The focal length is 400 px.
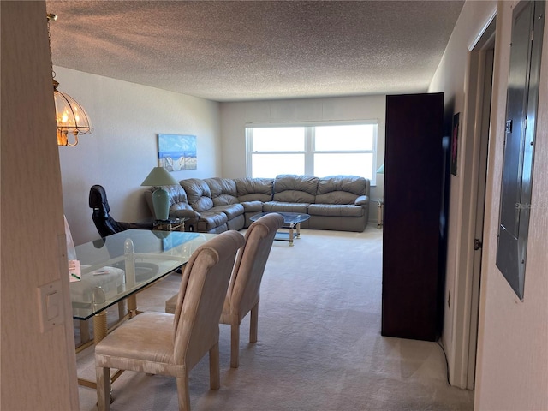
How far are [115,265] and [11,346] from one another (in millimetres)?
1839

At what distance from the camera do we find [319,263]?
4.94 metres

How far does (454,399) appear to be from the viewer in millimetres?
2240

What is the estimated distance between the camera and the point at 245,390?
2.37 meters

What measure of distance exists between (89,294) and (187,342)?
63cm

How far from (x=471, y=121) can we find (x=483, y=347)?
1.22m

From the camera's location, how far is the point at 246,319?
130 inches

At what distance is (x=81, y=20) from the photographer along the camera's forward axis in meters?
2.79

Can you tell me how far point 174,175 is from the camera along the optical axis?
657 cm

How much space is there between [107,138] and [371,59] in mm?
3312

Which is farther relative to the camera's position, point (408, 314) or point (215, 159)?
point (215, 159)

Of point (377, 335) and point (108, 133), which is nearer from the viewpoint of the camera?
point (377, 335)

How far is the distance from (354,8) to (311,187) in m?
4.94

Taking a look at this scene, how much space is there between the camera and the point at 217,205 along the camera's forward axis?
7.04 metres

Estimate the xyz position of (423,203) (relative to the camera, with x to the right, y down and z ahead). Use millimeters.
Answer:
(1047, -15, 2830)

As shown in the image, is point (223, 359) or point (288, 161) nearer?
point (223, 359)

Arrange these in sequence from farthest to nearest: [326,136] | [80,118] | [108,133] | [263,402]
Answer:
[326,136], [108,133], [80,118], [263,402]

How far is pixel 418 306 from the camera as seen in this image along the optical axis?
9.62 ft

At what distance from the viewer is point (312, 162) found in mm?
7824

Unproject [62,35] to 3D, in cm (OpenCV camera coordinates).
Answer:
(-165, -132, 315)

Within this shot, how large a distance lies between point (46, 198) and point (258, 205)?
628 cm

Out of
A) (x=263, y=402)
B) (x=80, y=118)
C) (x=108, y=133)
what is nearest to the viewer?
(x=263, y=402)

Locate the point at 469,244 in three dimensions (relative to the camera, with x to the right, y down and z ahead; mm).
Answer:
(1079, 215, 2229)
